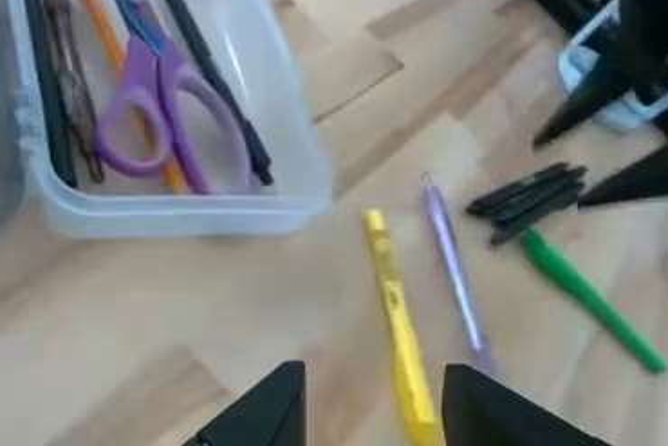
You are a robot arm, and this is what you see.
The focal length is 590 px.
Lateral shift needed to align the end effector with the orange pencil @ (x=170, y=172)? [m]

0.084 metres to the left.

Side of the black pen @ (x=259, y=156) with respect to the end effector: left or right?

Left, as far as I can tell.

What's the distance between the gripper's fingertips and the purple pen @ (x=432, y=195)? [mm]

About 281 millimetres straight-line.

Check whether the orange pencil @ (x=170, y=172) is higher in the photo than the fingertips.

Yes.

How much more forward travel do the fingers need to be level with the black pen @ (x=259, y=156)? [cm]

I'd say 21.8 centimetres.

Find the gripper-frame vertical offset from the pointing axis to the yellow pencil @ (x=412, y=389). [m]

You'd move 0.092 metres down.

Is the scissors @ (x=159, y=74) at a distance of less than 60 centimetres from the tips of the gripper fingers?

yes

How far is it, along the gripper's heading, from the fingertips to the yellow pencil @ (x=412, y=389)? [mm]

Still 160 millimetres.

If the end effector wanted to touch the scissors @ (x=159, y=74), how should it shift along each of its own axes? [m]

Move 0.092 metres to the left, 0.055 metres up and 0.210 metres forward.

